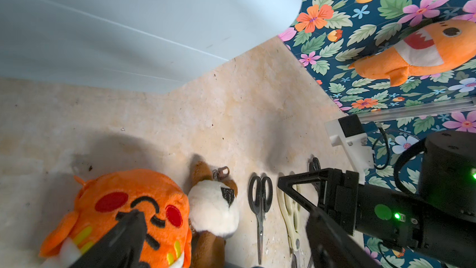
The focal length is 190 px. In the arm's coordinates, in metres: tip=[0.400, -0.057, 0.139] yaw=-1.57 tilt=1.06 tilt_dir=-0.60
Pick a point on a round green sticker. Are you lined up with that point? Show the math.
Round green sticker: pixel (382, 212)
Where the gripper would land if lowered vertically: (164, 205)
Offset right in the image ~ 0.181 m
Offset up in the image ~ -0.012 m
Image right, in the arm's axes = (cos(yaw), sin(yaw)) = (cos(-1.57), sin(-1.57)) = (0.001, -1.000)
Image up, in the arm's axes = (-sin(yaw), cos(yaw)) = (1.000, 0.001)
Move = offset right * image right + offset up * image up = 0.181 * (0.001, -1.000) + (-0.012) * (1.000, 0.001) = (-0.012, -0.181) m
Goal = tip + move = (0.400, -0.057) + (-0.012, -0.181) = (0.388, -0.238) m
Distance to move = sqrt((-0.012)**2 + (-0.181)**2) = 0.181 m
Lined up (within 0.02 m)? 0.181 >= 0.02, so no
